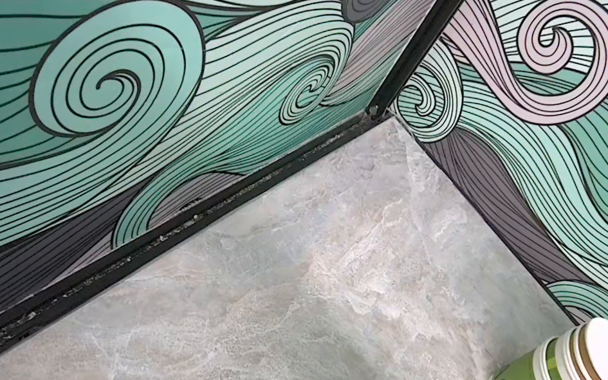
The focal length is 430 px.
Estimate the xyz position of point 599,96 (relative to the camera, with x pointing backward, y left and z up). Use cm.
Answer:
(-61.4, -43.6, 12.7)

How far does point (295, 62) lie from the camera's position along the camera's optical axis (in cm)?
51.8

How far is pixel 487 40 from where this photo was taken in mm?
693

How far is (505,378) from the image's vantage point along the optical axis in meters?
0.52

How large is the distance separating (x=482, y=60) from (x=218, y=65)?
0.48m

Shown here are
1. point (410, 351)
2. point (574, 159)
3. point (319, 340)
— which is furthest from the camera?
point (574, 159)

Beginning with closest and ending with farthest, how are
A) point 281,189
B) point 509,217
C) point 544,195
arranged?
1. point 281,189
2. point 544,195
3. point 509,217

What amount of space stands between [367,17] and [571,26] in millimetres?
303

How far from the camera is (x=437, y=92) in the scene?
2.555 feet

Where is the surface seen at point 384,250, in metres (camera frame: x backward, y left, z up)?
(-0.617, -0.119, -0.085)

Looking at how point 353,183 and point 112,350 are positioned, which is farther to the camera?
point 353,183

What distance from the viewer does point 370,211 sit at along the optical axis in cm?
64.9

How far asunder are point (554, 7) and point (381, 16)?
259mm

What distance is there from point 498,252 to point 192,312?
529 millimetres

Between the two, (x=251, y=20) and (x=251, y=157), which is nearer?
(x=251, y=20)

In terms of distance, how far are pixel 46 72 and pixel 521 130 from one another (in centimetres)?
66.1

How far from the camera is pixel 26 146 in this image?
1.062ft

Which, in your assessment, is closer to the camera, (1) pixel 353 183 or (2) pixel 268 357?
(2) pixel 268 357

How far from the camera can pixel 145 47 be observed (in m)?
0.34

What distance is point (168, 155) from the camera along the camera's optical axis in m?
0.46

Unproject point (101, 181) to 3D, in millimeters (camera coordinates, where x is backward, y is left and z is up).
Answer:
(-412, 177, 3)

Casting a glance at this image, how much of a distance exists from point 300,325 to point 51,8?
358 millimetres

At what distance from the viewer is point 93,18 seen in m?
0.29
